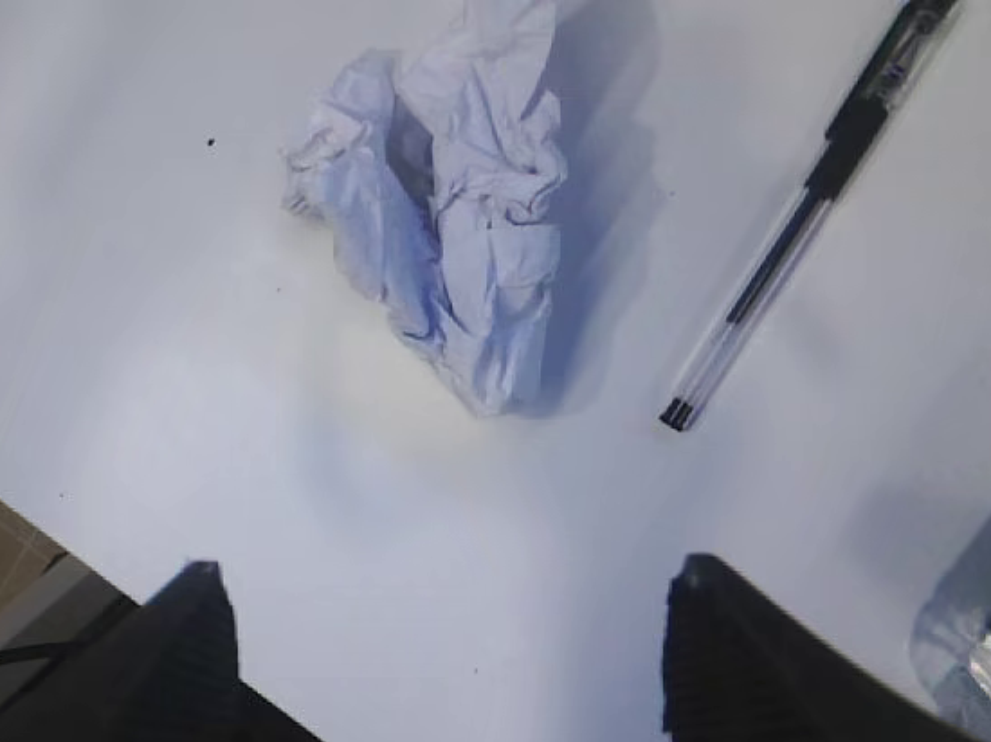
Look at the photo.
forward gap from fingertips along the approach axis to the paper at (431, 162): 19 cm
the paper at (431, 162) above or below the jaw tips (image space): Above
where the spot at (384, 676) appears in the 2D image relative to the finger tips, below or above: Below
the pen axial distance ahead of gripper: 18 cm
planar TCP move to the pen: Right by 14 cm / up by 5 cm
